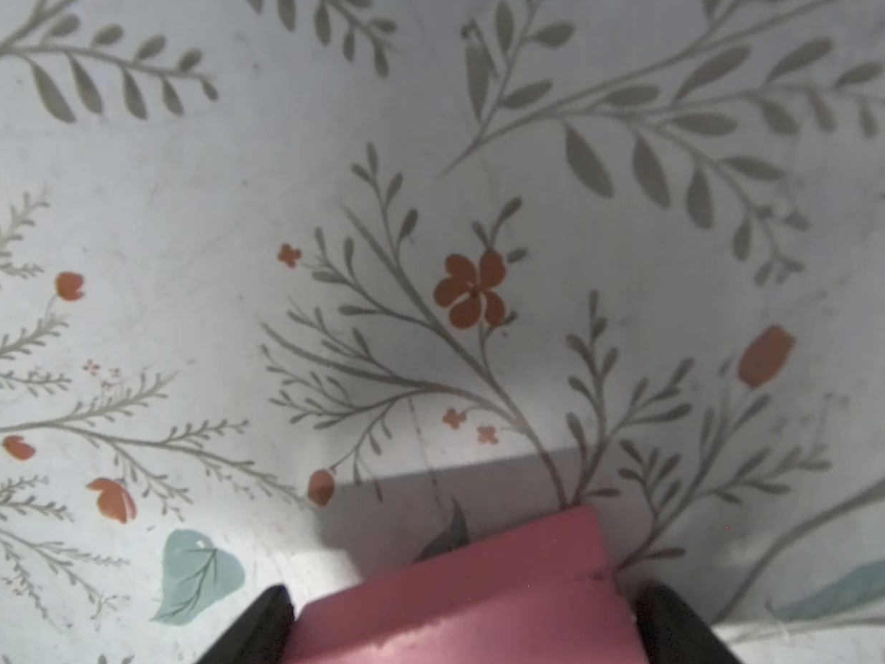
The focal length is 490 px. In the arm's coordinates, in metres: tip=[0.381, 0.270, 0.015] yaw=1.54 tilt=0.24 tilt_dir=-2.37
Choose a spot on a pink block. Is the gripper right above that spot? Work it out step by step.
Pink block: at (468, 653)
Where the gripper would land: (476, 613)
Offset right in the picture ≈ 0.000 m
Offset up in the picture ≈ 0.004 m
Picture right, in the arm's axes = (cos(yaw), sin(yaw)) = (cos(1.54), sin(1.54)) = (0.031, 1.000)
Picture up, in the arm's axes = (-sin(yaw), cos(yaw)) = (-1.000, 0.031)
Move = offset right · picture right + offset up · picture up = 0.000 · (0.031, 1.000) + 0.004 · (-1.000, 0.031) = (-0.004, 0.000) m
New position = tip + move = (0.381, 0.270) + (-0.004, 0.000) = (0.377, 0.270) m
Distance to move = √((-0.004)² + 0.000²) = 0.004 m
Lined up (within 0.02 m)? 0.004 < 0.02, so yes
